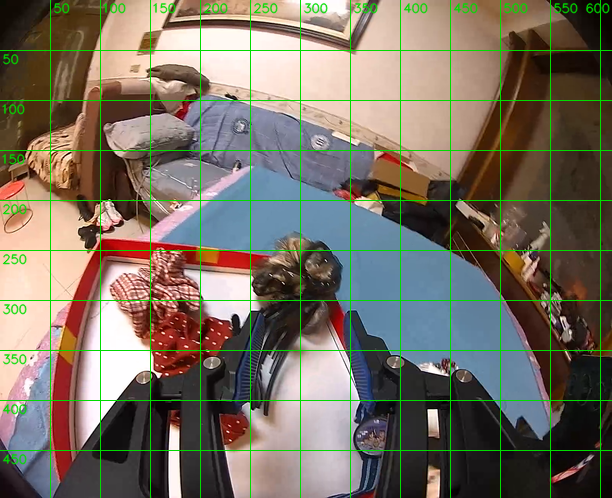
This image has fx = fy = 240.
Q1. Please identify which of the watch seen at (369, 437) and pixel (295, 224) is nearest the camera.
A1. the watch seen at (369, 437)

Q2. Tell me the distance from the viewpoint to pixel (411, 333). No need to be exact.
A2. 31 centimetres

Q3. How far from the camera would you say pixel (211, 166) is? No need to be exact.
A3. 145 centimetres

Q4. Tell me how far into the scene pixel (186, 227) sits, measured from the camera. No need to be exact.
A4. 30 centimetres

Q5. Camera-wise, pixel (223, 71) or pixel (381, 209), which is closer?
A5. pixel (381, 209)

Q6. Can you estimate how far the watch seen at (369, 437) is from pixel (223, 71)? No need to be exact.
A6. 225 centimetres

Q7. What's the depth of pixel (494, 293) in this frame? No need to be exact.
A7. 57 centimetres

